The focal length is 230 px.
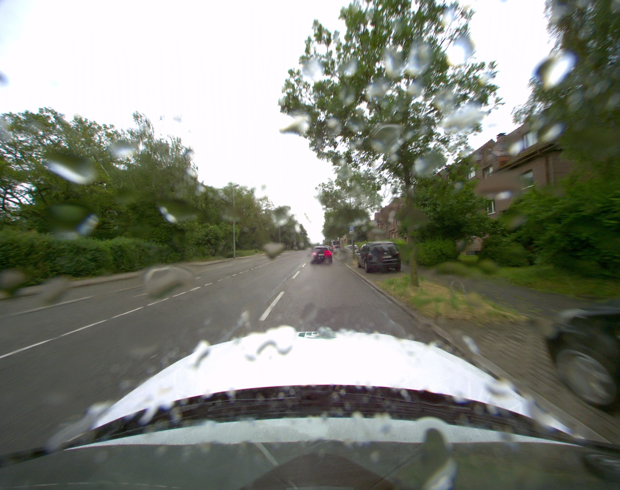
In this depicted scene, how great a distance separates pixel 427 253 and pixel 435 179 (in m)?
6.09

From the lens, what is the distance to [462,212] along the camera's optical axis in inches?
489

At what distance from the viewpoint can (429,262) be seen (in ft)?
41.9

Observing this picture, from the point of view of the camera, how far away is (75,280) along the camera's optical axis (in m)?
12.3

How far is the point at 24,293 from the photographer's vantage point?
28.9 ft

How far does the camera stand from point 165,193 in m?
19.3

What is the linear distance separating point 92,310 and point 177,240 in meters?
17.9

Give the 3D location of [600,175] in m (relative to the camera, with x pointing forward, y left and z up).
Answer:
(6.53, -8.04, 1.89)

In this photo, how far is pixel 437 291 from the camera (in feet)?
20.8

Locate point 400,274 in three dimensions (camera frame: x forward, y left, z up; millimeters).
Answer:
(11079, -4099, -1448)

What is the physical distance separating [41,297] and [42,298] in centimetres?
58

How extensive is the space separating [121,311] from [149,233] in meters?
17.4

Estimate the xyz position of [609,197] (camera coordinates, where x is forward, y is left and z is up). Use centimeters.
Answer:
(604, -767, 117)

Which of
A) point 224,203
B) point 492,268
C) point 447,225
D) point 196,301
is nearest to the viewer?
point 196,301

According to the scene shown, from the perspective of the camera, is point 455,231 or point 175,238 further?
point 175,238

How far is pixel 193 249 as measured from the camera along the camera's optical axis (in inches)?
1044

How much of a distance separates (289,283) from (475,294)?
20.2ft

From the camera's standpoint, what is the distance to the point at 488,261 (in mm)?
12360

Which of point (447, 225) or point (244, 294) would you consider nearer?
point (244, 294)

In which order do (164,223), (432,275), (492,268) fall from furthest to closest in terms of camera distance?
1. (164,223)
2. (492,268)
3. (432,275)

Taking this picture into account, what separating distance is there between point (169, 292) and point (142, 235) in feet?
52.4

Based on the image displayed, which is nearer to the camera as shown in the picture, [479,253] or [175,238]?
[479,253]

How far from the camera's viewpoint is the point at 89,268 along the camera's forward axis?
13266mm
